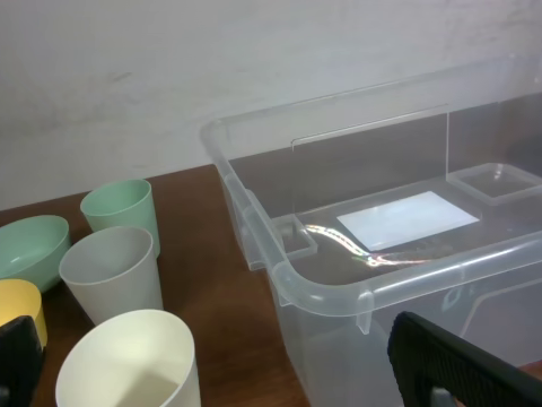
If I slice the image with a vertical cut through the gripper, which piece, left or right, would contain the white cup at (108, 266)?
left
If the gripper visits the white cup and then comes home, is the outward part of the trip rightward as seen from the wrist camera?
no
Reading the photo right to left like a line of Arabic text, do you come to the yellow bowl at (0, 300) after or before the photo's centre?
after
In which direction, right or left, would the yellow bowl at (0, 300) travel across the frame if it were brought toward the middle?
right
